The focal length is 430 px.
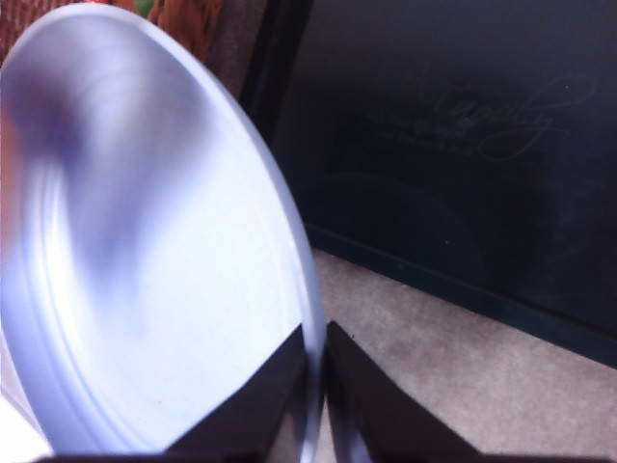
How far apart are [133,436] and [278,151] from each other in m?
0.160

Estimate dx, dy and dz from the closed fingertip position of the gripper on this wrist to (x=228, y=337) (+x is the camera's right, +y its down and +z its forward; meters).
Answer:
(-0.031, 0.008, 0.028)

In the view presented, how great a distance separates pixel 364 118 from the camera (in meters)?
0.228

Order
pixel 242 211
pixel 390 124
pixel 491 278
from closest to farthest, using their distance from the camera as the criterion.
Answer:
pixel 242 211
pixel 491 278
pixel 390 124

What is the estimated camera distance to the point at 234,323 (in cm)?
14.9

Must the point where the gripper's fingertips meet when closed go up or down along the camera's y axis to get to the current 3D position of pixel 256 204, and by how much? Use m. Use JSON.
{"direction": "up", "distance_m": 0.038}

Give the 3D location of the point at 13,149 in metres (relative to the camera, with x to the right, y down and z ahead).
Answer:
(-0.131, -0.035, 0.188)

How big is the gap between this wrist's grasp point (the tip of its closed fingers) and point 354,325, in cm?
10.3

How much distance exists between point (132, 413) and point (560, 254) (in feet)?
0.619

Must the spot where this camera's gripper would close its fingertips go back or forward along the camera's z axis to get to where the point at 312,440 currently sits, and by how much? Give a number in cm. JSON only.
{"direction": "back", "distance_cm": 2.0}

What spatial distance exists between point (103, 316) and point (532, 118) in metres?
0.205

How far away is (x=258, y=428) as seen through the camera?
0.071 m

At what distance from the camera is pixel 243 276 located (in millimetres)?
145

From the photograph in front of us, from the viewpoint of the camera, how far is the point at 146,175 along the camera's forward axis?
0.166m

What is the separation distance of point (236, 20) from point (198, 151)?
0.176m

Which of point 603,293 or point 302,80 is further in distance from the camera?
point 302,80

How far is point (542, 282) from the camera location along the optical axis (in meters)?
0.179

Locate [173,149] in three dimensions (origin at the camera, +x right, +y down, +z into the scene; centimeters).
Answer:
(-5.1, -2.8, 15.4)

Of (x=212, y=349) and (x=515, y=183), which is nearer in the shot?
(x=212, y=349)

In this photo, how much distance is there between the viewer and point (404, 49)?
0.221 metres

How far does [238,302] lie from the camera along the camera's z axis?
0.148 meters

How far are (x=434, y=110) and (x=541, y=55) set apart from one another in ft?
0.160

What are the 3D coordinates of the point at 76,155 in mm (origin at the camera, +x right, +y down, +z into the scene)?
(-101, -32, 185)

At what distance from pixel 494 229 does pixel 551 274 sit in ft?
0.095

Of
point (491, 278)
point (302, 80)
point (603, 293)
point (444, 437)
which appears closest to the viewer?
point (444, 437)

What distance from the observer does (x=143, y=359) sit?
18.0 cm

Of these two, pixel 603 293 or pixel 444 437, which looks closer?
pixel 444 437
